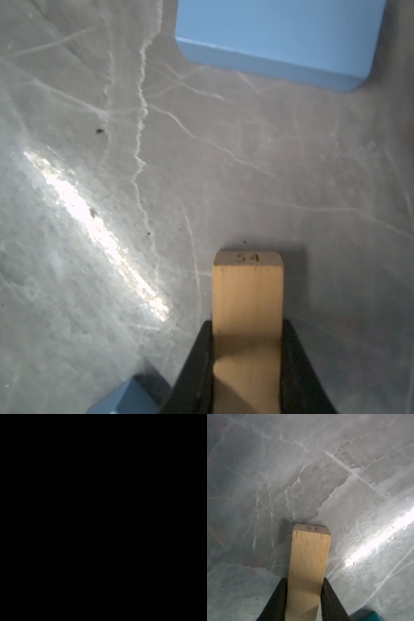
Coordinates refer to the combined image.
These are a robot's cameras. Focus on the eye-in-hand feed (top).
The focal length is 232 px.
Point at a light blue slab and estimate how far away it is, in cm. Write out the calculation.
Pixel: (278, 39)
Edges: (178, 45), (376, 45)
Span in pixels = 376 - 178 = 198 px
Physical span ≈ 5.8 cm
Depth = focal length * physical span / span in pixels = 232 * 5.8 / 198 = 6.8 cm
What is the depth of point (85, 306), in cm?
9.5
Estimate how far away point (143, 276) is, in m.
0.09
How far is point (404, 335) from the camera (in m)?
0.10
